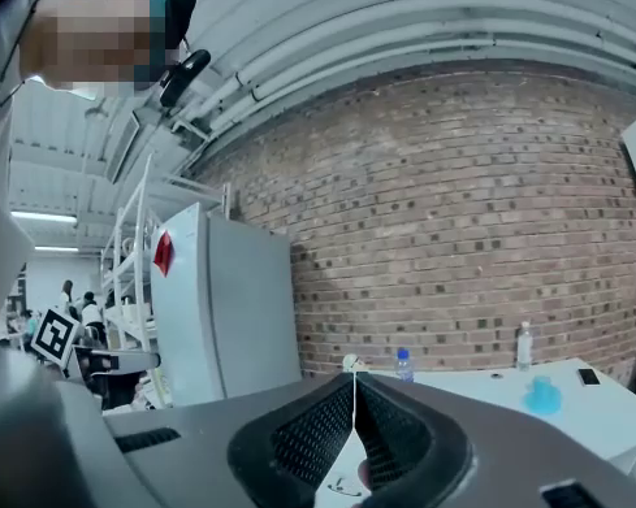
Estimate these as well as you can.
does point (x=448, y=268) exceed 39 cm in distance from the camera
Yes.
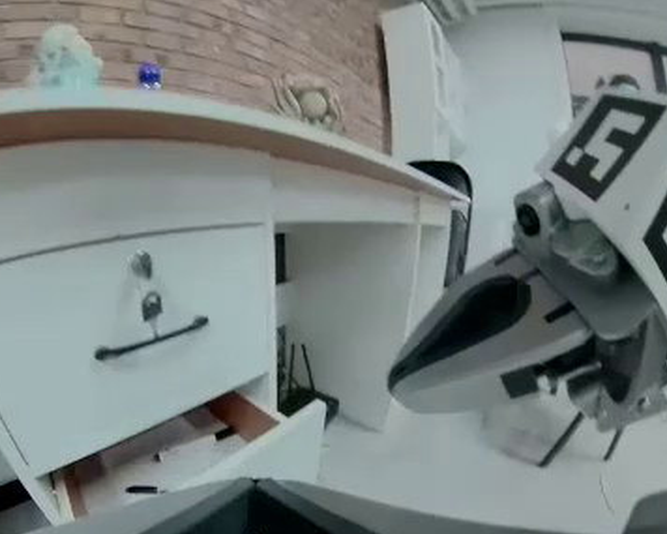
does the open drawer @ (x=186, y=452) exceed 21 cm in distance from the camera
Yes.
